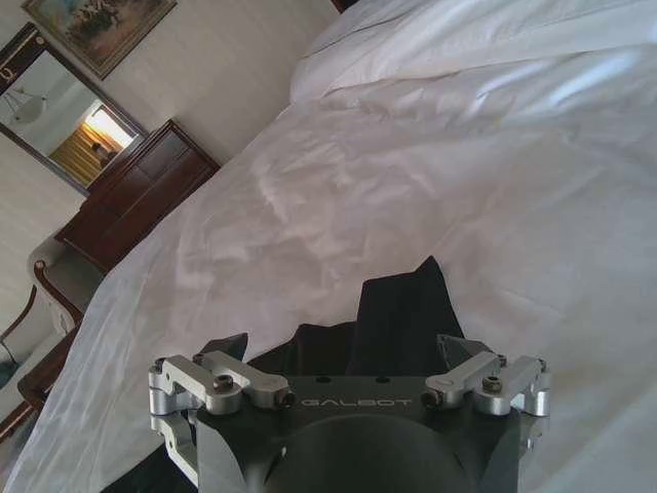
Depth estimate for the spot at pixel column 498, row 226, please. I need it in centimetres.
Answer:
Roughly 33.3 centimetres.
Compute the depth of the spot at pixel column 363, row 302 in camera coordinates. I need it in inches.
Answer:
Its depth is about 14.7 inches.
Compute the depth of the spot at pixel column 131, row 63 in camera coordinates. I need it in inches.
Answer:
Close to 116.6 inches.
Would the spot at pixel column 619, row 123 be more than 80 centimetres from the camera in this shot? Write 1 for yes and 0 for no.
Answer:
0
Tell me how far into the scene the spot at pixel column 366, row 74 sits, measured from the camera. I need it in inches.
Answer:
The depth is 33.4 inches.
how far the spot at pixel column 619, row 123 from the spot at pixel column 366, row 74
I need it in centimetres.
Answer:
It's about 61.1 centimetres.
